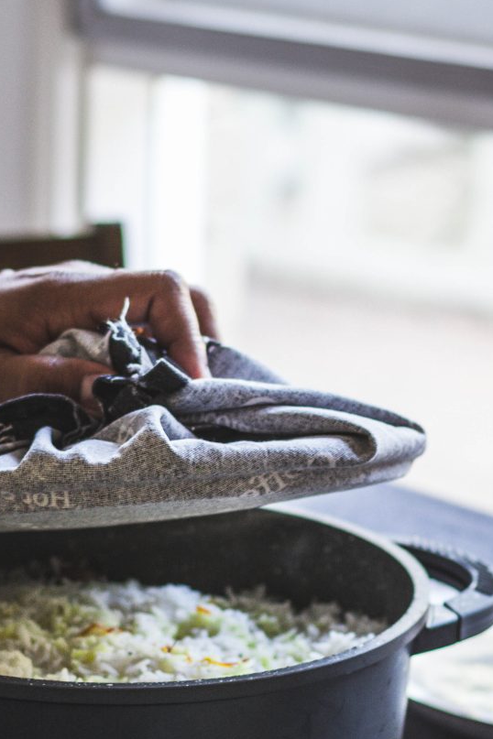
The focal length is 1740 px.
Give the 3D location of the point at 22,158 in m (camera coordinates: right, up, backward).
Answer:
(-0.32, 0.30, -2.44)

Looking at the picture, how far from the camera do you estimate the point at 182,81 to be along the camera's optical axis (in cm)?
252

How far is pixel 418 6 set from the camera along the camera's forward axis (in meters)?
2.21

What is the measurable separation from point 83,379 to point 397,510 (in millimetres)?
538

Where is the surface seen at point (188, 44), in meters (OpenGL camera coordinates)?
(-0.08, 0.43, -2.29)

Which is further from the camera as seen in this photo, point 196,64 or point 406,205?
point 406,205

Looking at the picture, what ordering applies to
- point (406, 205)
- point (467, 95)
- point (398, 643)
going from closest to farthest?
point (398, 643)
point (467, 95)
point (406, 205)

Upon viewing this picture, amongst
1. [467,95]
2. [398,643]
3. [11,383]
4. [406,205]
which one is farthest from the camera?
[406,205]

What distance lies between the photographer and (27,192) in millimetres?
2446

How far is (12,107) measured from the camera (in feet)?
7.96

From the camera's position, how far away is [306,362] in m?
3.90

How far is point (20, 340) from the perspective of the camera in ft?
2.96

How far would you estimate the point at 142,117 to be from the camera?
8.24 ft

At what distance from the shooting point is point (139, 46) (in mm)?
2337

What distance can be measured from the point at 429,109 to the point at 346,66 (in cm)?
13

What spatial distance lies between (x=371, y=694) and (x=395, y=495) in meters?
0.66

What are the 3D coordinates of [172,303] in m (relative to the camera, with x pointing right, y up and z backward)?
(-0.04, 0.03, -0.87)

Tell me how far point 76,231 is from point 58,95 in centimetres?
21

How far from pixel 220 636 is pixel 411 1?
153 centimetres

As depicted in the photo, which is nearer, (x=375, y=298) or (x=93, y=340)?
(x=93, y=340)

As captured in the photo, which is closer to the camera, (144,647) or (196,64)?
(144,647)

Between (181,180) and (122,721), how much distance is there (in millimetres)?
2001

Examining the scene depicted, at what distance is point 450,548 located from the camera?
93cm
